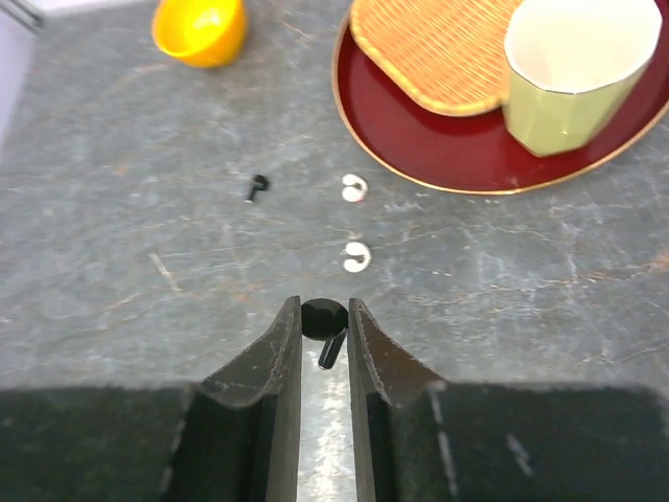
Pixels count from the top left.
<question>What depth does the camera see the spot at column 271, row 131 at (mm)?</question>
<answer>454</answer>
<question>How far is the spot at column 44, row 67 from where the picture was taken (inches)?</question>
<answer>24.9</answer>
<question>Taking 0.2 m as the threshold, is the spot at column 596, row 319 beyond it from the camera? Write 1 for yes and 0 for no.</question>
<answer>1</answer>
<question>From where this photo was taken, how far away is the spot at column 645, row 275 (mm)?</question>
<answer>304</answer>
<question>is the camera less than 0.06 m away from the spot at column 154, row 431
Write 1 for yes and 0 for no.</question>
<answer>1</answer>
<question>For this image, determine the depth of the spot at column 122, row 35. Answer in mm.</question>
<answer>586</answer>
